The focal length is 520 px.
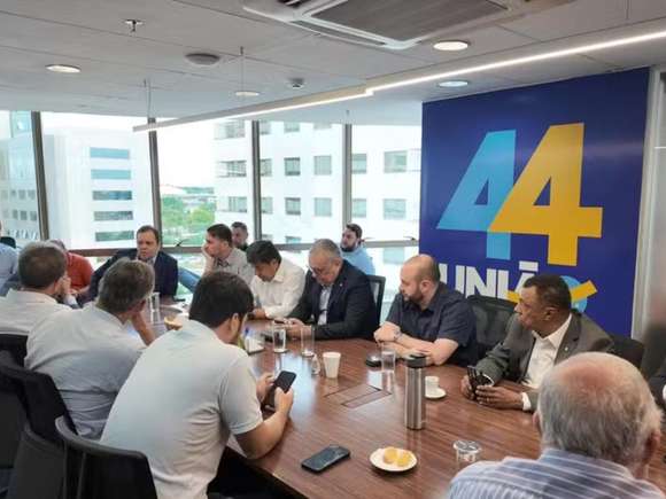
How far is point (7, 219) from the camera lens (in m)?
5.96

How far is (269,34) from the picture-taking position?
2988mm

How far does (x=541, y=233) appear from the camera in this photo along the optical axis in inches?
176

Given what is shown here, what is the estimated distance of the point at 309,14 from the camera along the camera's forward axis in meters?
2.10

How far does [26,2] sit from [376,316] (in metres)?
2.56

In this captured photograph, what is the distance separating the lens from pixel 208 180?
6758 mm

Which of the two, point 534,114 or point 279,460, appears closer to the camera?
point 279,460

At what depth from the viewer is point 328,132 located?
287 inches

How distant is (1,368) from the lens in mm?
1897

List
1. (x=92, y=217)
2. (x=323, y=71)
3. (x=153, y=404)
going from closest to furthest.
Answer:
(x=153, y=404)
(x=323, y=71)
(x=92, y=217)

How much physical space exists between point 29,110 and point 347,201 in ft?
13.3

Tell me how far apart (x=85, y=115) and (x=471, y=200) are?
441cm

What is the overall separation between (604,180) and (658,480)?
313 centimetres

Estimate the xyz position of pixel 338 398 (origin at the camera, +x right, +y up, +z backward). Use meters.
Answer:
(0.02, -0.61, -2.09)

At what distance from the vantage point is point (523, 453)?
1623 mm

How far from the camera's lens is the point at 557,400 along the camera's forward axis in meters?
1.05

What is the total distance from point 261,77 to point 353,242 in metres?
2.58

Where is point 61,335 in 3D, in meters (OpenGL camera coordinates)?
(-1.04, -0.33, -1.97)

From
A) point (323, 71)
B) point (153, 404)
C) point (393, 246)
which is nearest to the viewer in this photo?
point (153, 404)

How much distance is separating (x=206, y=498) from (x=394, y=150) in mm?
6249

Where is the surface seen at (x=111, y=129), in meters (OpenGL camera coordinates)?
(-2.65, 1.44, -6.18)

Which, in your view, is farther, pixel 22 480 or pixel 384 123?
pixel 384 123
